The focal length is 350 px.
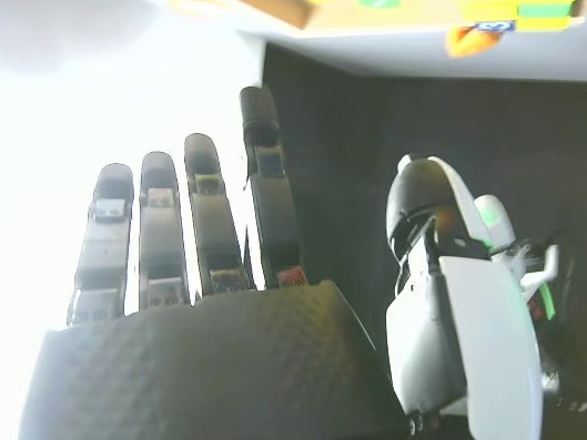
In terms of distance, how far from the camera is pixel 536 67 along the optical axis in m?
0.54

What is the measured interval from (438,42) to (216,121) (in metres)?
0.32

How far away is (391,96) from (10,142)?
0.68m

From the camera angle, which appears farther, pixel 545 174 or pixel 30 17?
pixel 545 174

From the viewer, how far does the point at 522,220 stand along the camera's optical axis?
28.91 inches

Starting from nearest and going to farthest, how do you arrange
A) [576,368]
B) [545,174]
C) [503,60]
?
[576,368] < [503,60] < [545,174]

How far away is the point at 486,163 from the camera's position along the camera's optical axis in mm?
734

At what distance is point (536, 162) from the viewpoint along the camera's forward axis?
2.266 ft

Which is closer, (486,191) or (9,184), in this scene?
(9,184)

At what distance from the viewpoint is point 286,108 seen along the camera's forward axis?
64.2 cm

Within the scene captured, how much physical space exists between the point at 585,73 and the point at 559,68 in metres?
0.05

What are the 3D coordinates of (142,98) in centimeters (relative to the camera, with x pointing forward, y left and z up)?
(46.1, 19.3, 15.6)

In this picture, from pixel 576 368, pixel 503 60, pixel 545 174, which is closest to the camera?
pixel 576 368

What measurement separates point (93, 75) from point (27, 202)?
16.8 centimetres

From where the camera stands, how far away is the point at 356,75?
2.533 feet

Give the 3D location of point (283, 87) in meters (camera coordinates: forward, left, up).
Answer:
(0.623, 0.017, 0.228)

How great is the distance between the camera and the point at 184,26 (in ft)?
1.53

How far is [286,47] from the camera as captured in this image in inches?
22.77

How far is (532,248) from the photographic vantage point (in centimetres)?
44.1

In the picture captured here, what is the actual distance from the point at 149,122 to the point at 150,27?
11.3 centimetres

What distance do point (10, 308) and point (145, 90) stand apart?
1.042 ft

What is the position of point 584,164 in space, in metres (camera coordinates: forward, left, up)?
(0.655, -0.560, 0.108)

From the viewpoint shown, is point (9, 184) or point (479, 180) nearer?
point (9, 184)
